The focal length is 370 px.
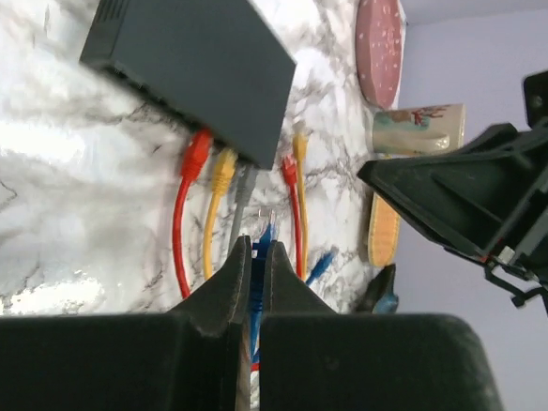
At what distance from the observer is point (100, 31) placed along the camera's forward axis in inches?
7.03

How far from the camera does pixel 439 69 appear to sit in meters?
0.78

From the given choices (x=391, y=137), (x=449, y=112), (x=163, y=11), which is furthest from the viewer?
(x=391, y=137)

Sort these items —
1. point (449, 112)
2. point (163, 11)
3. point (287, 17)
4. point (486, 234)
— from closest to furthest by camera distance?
point (163, 11) < point (486, 234) < point (287, 17) < point (449, 112)

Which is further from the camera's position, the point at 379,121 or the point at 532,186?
the point at 379,121

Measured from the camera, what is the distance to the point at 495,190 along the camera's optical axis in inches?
8.49

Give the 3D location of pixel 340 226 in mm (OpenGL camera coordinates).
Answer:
(96, -30, -530)

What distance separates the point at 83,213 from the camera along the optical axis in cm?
19.2

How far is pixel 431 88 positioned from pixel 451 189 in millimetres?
653

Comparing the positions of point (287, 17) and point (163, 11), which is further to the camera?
point (287, 17)

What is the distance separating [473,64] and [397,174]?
0.68m

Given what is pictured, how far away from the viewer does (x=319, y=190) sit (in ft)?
1.49

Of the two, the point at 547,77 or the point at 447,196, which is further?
the point at 547,77

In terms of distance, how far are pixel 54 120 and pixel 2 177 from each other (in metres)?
0.04

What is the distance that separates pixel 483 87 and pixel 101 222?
78.0 cm

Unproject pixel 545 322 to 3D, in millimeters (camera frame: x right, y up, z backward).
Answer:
(490, -211, -647)

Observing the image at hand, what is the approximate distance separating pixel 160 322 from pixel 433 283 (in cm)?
79.9

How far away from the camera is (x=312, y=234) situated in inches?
17.60

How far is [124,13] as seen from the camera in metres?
0.17

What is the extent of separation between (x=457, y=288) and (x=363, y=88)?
45.0 centimetres

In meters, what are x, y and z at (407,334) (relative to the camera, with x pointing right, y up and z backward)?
(0.014, -0.013, -0.038)

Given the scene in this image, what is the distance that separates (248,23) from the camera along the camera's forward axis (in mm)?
255

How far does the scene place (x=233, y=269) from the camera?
115 mm
